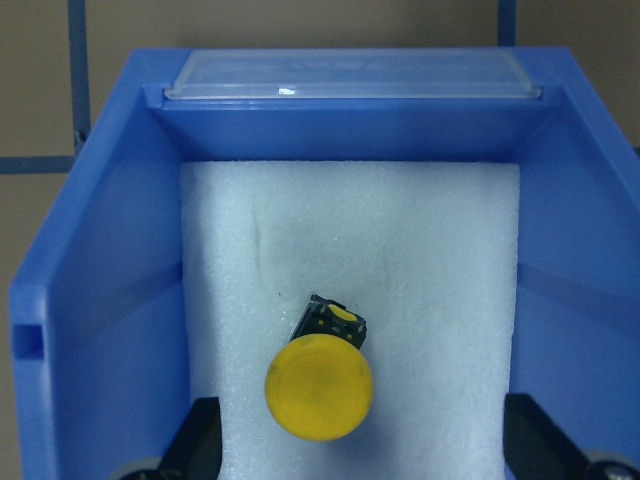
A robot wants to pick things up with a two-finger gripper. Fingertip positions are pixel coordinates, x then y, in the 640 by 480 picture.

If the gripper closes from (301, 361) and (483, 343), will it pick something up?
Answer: No

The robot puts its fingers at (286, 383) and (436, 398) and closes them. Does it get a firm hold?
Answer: No

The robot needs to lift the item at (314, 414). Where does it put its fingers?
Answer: [[245, 359], [390, 363]]

